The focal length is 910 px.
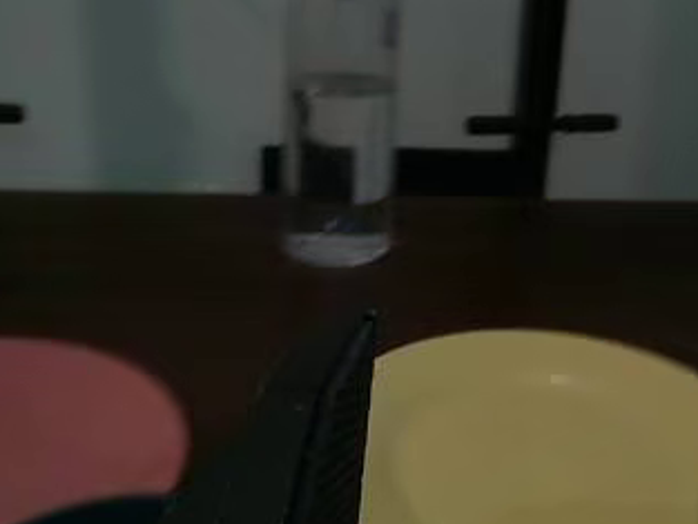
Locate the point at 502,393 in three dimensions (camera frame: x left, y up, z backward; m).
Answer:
(-0.078, -0.065, -0.451)

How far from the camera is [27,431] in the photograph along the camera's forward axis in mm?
417

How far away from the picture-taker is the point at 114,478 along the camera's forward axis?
37.8cm

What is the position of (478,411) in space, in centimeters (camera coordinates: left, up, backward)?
(-6.4, -7.2, -43.9)

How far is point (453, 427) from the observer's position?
42.8 centimetres

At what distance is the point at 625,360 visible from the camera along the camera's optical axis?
0.463 metres

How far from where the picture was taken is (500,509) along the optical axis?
375 mm

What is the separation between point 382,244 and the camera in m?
0.616

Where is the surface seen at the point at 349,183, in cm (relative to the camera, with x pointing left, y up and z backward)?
(-0.2, 5.1, -57.8)

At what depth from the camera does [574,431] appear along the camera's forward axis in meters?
0.426

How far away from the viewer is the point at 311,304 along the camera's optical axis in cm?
54.8

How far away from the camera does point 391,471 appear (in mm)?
391
